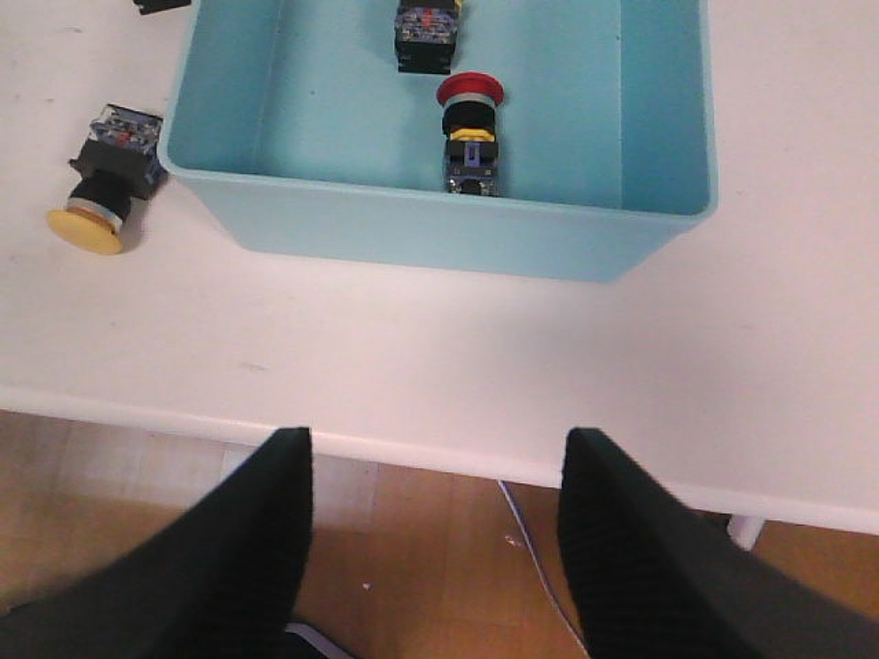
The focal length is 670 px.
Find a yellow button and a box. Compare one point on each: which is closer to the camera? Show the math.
Yellow button: pixel (84, 229), depth ~ 34.5 cm
Box: pixel (300, 136), depth ~ 39.9 cm
Compare the depths: 34.5 < 39.9
Closer to the camera: yellow button
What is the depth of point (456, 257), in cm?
35.5
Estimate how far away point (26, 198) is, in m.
0.38
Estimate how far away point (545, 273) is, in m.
0.37
